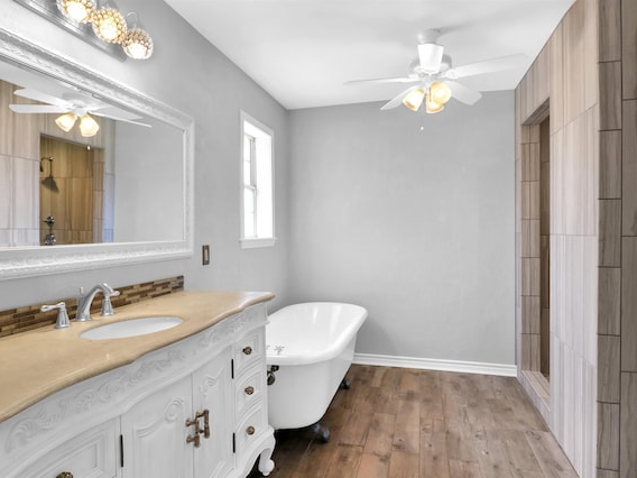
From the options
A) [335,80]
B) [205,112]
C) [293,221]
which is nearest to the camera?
[205,112]

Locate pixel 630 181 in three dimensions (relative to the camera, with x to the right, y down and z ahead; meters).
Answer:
(1.44, -0.27, 1.85)

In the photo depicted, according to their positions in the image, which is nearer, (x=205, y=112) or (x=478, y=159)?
(x=205, y=112)

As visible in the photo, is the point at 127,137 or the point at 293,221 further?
the point at 293,221

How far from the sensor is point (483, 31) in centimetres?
248

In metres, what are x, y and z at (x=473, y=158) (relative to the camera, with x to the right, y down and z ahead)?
(1.42, -0.73, 3.63)

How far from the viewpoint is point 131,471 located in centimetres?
114

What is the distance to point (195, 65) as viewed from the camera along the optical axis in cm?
244

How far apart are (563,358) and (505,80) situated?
2237 millimetres

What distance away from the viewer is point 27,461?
85 centimetres

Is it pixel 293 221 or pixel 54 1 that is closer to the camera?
pixel 54 1

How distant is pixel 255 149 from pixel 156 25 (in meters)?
1.62

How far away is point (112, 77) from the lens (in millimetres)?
1798

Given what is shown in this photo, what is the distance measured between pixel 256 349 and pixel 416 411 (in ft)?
5.03

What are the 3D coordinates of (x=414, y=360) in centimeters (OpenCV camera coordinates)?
(91, 116, 379)

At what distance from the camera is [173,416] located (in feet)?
4.39

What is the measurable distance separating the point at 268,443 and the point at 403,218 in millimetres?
2392

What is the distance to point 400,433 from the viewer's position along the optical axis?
257 cm

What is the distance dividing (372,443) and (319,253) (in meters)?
1.98

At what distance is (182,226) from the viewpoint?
2294 millimetres

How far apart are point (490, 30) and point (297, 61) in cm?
130

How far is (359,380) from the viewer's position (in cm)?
348

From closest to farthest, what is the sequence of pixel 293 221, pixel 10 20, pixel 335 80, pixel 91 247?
pixel 10 20 < pixel 91 247 < pixel 335 80 < pixel 293 221
